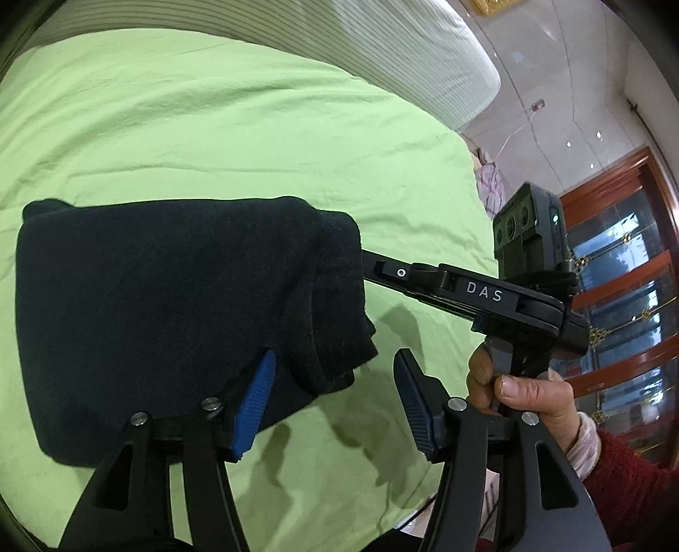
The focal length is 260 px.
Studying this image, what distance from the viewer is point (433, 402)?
3.04 inches

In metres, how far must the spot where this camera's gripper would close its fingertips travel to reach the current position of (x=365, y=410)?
0.124

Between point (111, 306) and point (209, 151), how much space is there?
17.1cm

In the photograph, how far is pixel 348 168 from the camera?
323 millimetres

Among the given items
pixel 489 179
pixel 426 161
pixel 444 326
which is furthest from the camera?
pixel 489 179

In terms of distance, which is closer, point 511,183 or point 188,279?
point 188,279

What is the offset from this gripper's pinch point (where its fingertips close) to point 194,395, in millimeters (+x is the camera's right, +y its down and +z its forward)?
(-93, 39, 14)

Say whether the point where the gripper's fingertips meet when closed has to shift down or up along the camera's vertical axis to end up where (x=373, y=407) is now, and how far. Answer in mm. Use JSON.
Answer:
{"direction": "down", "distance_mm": 82}

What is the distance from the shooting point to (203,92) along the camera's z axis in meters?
0.222

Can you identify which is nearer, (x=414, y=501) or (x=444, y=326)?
(x=414, y=501)

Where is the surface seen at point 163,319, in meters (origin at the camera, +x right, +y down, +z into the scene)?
(-0.114, 0.023, 0.145)

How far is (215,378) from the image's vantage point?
155 mm

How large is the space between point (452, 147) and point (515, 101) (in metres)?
0.964

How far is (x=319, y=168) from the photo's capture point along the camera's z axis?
29.1cm

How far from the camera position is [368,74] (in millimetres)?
435

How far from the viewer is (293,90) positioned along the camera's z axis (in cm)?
32.0

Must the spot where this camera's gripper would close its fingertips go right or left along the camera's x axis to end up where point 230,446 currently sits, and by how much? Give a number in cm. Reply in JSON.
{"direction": "left", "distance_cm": 2.9}

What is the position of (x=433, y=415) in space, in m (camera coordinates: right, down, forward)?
(0.031, 0.041, 0.071)

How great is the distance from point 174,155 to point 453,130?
880mm

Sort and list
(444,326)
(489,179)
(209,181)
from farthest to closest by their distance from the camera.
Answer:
1. (489,179)
2. (444,326)
3. (209,181)

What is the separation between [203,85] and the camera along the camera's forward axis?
222mm

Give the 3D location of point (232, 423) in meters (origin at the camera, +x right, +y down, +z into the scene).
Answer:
(-0.031, 0.043, 0.067)

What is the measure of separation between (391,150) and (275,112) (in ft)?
0.717

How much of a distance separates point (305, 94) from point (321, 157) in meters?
0.147

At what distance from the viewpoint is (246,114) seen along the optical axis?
257 millimetres

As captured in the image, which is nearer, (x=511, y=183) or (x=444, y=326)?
(x=444, y=326)

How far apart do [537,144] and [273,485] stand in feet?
6.704
